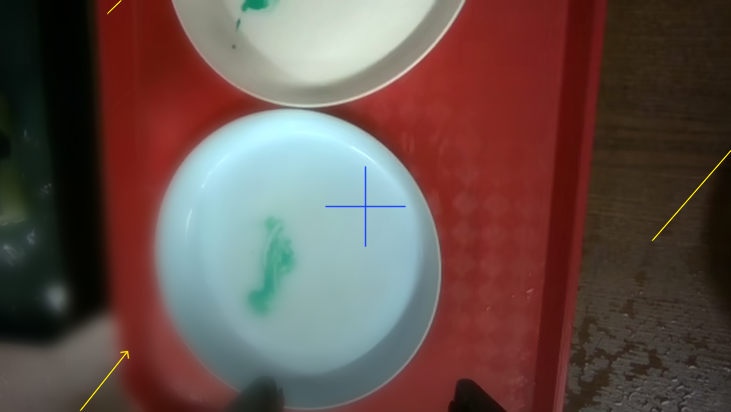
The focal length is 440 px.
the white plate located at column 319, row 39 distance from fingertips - 23.5 cm
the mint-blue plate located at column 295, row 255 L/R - left
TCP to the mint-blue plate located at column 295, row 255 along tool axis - 18.4 cm
